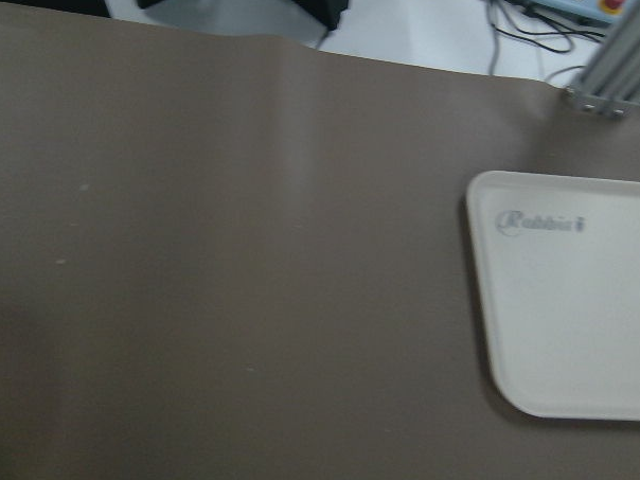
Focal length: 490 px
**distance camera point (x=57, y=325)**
The depth is 38.3 centimetres.

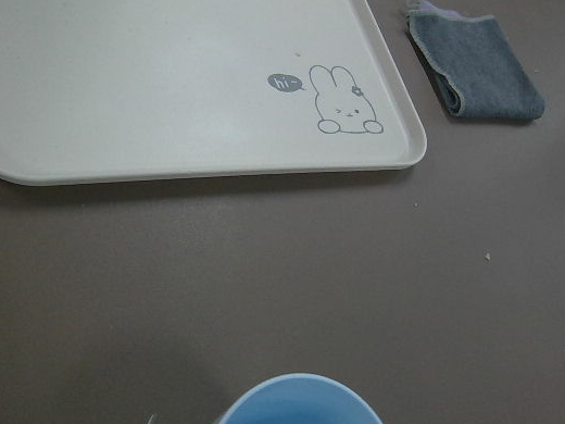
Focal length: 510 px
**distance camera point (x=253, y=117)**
The depth is 34.1 centimetres.

